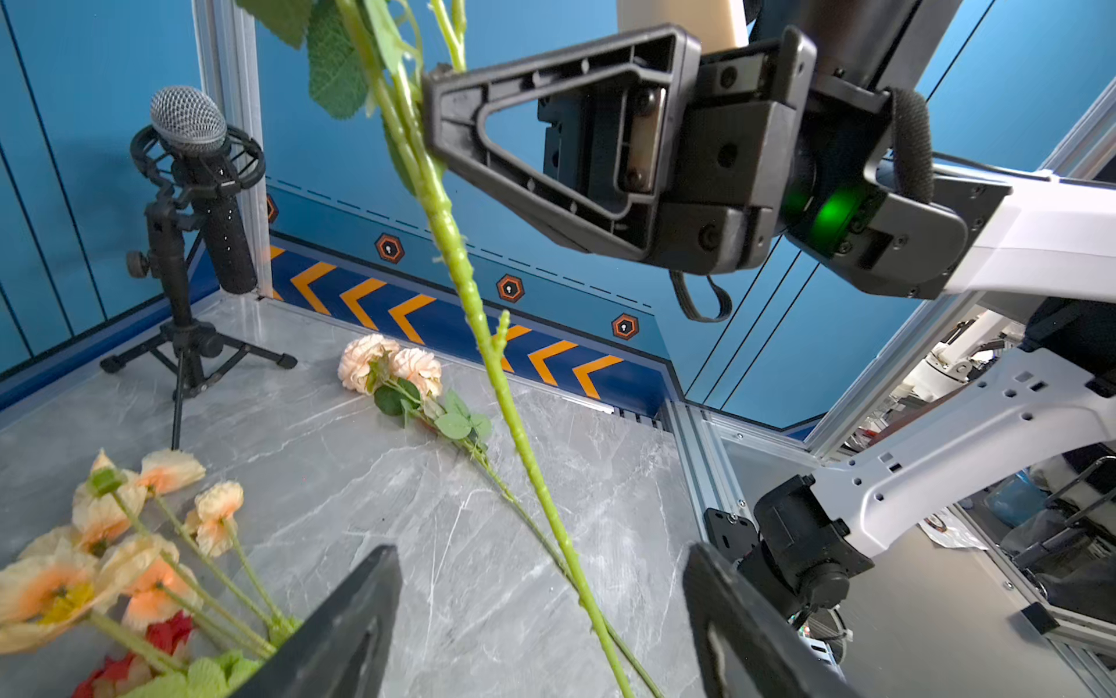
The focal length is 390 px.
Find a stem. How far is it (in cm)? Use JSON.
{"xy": [183, 534], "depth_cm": 31.6}
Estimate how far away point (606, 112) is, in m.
0.132
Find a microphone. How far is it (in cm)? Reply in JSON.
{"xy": [188, 120], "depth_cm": 34.0}
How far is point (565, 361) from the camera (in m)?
0.677
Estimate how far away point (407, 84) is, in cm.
9.7
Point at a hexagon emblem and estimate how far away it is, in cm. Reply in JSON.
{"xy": [389, 248], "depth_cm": 61.1}
